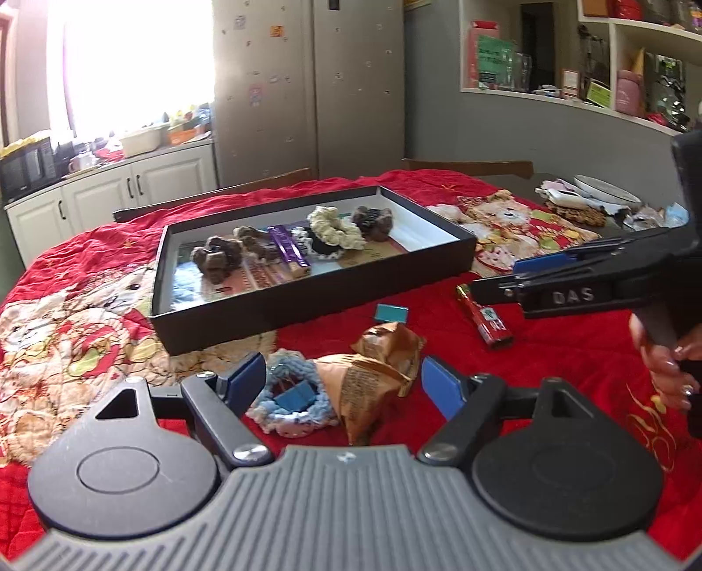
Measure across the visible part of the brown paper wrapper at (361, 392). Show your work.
True size ≈ 4.3 cm
Endpoints: (332, 405), (402, 375)
Size in pixels = √((402 − 332)² + (405 − 375)²) = 76 px
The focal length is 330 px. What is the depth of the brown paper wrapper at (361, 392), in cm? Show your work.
Depth = focal length × true size / size in pixels = 330 × 4.3 / 76 = 18.7 cm
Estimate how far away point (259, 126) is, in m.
1.250
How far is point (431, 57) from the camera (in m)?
1.273
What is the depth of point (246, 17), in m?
0.975
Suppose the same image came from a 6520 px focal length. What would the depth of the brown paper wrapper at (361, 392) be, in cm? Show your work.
Depth = focal length × true size / size in pixels = 6520 × 4.3 / 76 = 368.9 cm
